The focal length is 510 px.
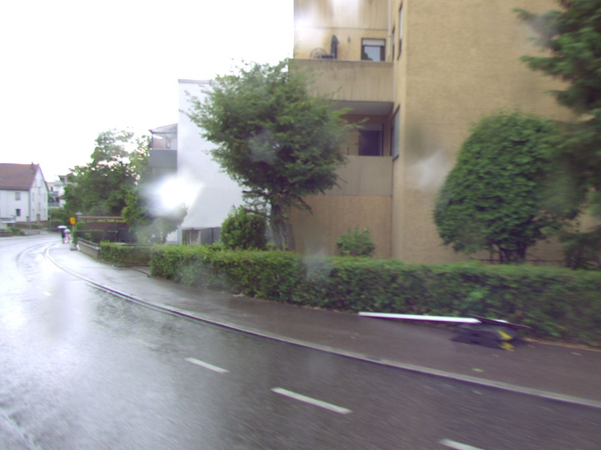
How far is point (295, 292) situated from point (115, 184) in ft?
224

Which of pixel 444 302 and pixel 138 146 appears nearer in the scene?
pixel 444 302

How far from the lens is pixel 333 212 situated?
15.4 meters

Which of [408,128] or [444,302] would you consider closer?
[444,302]

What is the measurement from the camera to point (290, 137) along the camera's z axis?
11.6 metres

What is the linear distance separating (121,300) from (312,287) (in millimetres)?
5663

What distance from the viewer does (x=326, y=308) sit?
996 centimetres

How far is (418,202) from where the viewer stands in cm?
1278

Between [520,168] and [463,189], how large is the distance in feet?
3.75

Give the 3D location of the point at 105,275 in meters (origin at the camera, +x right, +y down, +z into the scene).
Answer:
(-7.49, 1.89, 21.07)

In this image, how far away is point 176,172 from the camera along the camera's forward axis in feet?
122

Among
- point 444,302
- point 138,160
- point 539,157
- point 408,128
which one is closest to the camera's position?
point 444,302

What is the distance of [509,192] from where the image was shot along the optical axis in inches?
359

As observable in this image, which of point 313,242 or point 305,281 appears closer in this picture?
point 305,281

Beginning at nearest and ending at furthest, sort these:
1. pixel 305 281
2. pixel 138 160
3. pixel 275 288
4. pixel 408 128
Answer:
pixel 305 281 < pixel 275 288 < pixel 408 128 < pixel 138 160

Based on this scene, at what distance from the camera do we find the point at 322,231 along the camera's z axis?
50.8ft

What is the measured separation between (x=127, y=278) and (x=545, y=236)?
1500 cm

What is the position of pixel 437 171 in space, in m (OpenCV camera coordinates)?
(3.47, -1.32, 12.73)

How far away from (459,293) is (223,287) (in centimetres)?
709

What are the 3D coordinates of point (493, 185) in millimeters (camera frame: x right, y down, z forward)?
(3626, -731, 9300)

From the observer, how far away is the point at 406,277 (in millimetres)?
8189

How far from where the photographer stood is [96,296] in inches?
559

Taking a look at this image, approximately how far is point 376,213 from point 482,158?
5.95m
